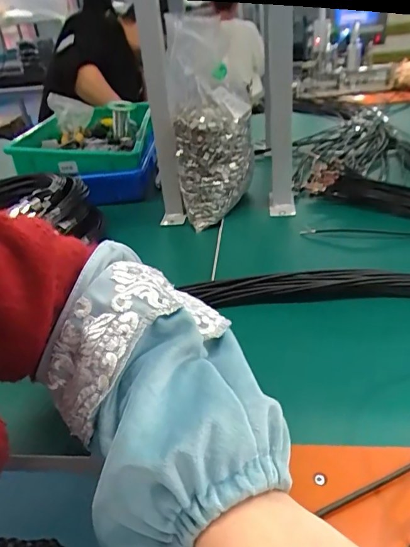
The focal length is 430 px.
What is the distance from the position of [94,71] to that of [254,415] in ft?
4.206

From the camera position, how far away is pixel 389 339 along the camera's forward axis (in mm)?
409

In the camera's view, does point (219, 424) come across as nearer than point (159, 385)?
Yes

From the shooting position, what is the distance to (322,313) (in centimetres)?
45.1

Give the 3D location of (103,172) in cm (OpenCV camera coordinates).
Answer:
(-18.3, -18.2, 77.4)

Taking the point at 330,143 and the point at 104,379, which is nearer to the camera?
the point at 104,379

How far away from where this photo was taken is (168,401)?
0.769 feet

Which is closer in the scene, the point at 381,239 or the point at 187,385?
the point at 187,385

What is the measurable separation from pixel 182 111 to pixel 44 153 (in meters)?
0.299

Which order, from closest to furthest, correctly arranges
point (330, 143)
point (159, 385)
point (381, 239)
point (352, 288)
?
point (159, 385)
point (352, 288)
point (381, 239)
point (330, 143)

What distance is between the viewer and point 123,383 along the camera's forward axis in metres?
0.262

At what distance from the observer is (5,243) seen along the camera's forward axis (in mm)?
269

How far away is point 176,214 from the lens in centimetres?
71.7

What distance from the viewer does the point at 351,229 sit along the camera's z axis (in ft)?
1.945

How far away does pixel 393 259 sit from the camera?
0.559 metres

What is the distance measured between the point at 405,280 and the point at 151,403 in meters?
0.330

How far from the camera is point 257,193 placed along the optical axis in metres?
0.791

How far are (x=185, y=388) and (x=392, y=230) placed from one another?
452 mm

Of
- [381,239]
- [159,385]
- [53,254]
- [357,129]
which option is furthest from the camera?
[357,129]

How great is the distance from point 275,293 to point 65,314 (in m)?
0.245

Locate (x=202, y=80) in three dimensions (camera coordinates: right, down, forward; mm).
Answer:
(-4, -267, 594)

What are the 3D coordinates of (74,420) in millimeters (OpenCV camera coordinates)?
(-89, 100, 292)

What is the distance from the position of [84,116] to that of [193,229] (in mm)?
494
